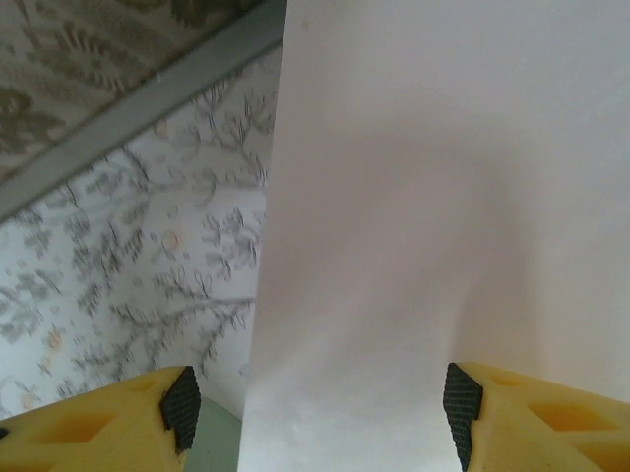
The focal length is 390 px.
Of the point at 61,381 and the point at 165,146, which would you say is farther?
the point at 61,381

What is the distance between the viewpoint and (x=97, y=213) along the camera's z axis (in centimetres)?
19.8

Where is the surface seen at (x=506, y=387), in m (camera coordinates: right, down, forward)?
(0.037, 0.030, 0.075)

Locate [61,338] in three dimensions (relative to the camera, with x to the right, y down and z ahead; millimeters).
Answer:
(-139, 56, 207)

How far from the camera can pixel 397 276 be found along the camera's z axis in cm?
10.8

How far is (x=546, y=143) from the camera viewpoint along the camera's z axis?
102 mm

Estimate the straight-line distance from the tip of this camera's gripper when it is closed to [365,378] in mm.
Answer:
18

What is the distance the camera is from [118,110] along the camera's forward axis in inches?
8.07

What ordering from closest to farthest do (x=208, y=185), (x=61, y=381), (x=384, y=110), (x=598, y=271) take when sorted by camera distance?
(x=598, y=271) → (x=384, y=110) → (x=208, y=185) → (x=61, y=381)

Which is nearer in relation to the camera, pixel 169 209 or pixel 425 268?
pixel 425 268

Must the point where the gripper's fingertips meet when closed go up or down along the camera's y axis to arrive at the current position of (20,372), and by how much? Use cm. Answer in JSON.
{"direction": "down", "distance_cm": 4.3}

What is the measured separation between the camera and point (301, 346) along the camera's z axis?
0.354 ft

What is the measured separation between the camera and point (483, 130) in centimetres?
10.8

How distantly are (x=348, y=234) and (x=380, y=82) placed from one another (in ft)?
0.159

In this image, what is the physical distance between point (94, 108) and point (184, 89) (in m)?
0.072

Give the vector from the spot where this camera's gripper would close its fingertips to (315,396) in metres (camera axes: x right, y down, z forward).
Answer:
(-0.002, 0.009, 0.012)

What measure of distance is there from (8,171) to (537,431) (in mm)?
301

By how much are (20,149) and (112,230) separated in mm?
97

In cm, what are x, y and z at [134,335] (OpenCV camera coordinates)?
(-9.0, 4.9, 18.8)

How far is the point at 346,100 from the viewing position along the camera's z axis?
0.119 metres

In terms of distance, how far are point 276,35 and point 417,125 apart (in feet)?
0.287

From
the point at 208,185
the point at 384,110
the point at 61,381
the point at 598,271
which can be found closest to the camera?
the point at 598,271

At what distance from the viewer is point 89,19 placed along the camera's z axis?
0.163 m

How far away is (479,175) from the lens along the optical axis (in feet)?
0.348

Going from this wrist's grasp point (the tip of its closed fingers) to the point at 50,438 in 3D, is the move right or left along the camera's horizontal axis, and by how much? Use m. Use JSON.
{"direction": "left", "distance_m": 0.046}

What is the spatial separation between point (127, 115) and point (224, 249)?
94 millimetres

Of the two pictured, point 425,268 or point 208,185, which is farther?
point 208,185
